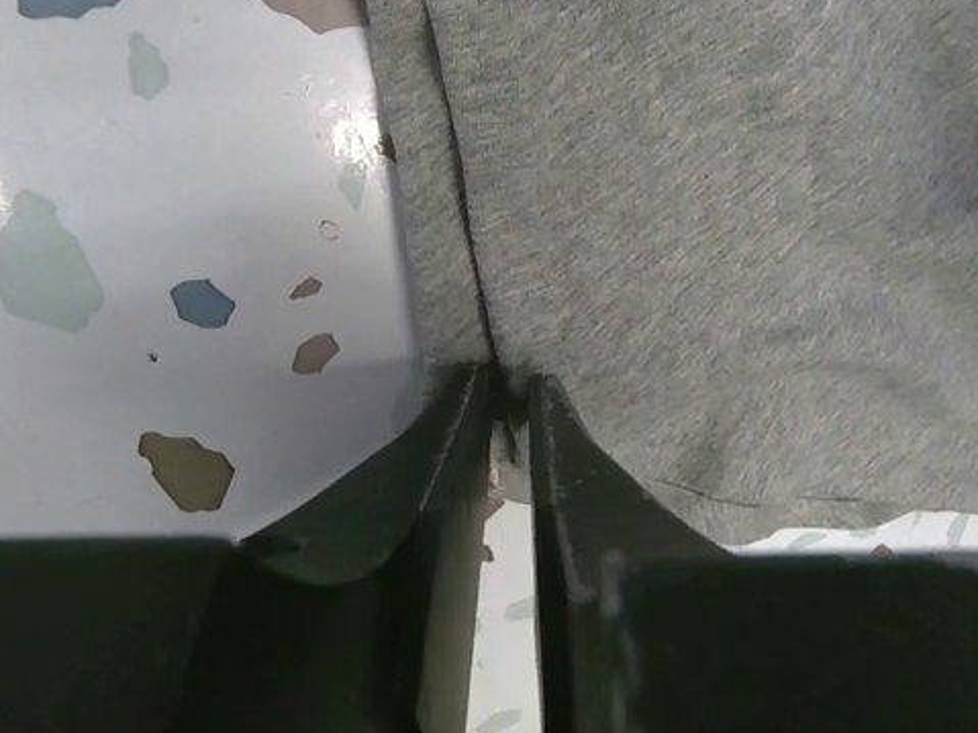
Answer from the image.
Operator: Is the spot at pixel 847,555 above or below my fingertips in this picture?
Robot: Below.
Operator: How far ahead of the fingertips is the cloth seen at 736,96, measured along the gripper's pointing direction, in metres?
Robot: Roughly 0.048 m.
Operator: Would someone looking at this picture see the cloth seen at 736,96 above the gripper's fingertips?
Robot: Yes.
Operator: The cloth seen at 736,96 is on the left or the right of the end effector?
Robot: Right.
